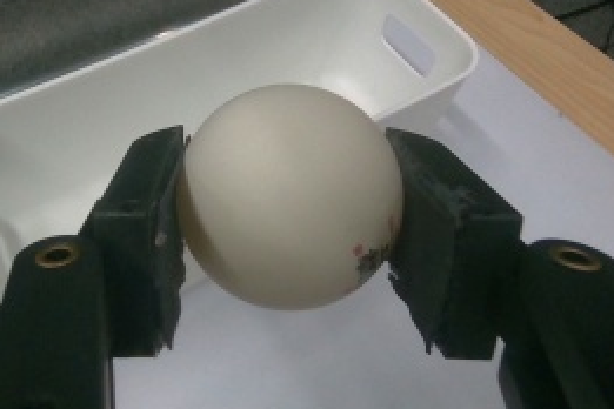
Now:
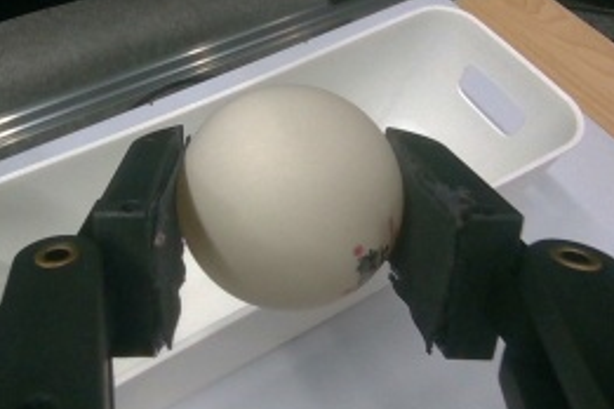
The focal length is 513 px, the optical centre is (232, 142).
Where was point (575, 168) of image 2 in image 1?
[491, 110]
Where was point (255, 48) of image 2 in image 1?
hidden
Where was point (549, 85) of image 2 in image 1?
[451, 25]
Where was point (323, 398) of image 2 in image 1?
[264, 312]
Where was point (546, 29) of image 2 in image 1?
out of view
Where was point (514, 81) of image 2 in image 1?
[424, 24]
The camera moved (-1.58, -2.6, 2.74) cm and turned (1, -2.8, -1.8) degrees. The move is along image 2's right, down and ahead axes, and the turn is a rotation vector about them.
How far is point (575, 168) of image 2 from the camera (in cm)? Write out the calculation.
In image 1: (491, 110)
Lens distortion: small
With the camera's turn undone = (491, 110) rotated by (-1, 2.8, 1.8) degrees = (524, 127)
Shift in x = 524 - 575 = -51 px
Pixels from centre = 524 - 232 = 292 px
Depth = (focal length * move right - pixels from centre * move ahead) / shift = (513 * (-1.58) - 292 * 2.74) / (-51) = (-810.54 - 800.08) / (-51) = -1610.62 / (-51) = 31.6 cm
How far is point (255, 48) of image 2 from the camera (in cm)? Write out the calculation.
In image 1: hidden, so can't triangulate
Depth by eye ≈ 130.1 cm
